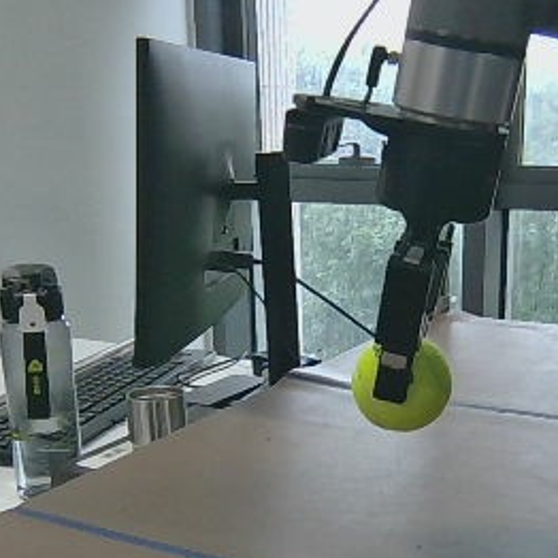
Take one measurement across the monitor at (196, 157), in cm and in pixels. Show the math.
True size ≈ 31.1 cm
Opposite edges: (195, 340), (197, 50)
Size in pixels = √((197 - 195)² + (340 - 50)²) = 290 px
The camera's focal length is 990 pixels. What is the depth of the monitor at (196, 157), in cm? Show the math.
Depth = focal length · true size / size in pixels = 990 · 31.1 / 290 = 106.2 cm
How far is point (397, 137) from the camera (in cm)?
55.2
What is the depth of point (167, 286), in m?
1.025
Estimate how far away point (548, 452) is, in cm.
84.7
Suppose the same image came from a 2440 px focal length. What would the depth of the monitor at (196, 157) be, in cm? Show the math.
Depth = focal length · true size / size in pixels = 2440 · 31.1 / 290 = 261.7 cm
